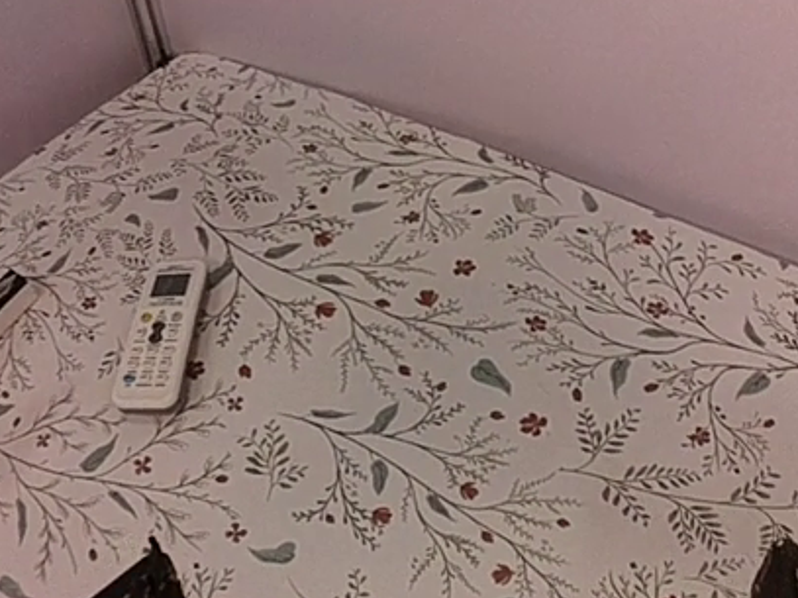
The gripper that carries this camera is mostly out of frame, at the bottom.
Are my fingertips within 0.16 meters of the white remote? No
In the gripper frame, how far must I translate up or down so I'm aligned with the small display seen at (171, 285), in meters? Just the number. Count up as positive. -0.134
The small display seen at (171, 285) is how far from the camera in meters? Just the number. 0.466
